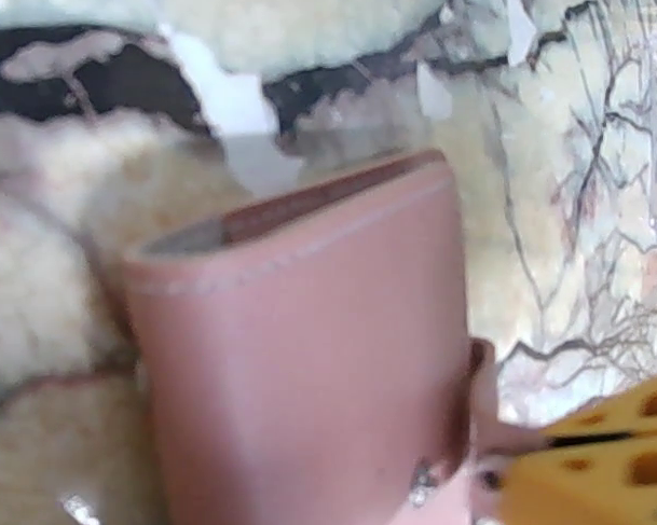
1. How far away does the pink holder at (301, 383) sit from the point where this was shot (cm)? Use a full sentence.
The camera is separated from the pink holder at (301, 383) by 8.6cm.
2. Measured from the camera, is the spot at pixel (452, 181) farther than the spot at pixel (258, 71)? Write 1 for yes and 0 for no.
1
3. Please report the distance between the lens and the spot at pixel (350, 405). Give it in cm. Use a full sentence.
Relative to the camera, the spot at pixel (350, 405) sits at a depth of 9.6cm.
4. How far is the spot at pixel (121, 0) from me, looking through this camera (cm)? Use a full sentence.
The depth of the spot at pixel (121, 0) is 8.0cm.
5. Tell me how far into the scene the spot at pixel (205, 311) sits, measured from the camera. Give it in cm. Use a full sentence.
Measured from the camera, the spot at pixel (205, 311) is 7.3cm away.
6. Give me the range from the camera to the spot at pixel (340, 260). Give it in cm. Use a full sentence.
The distance between the lens and the spot at pixel (340, 260) is 9.1cm.
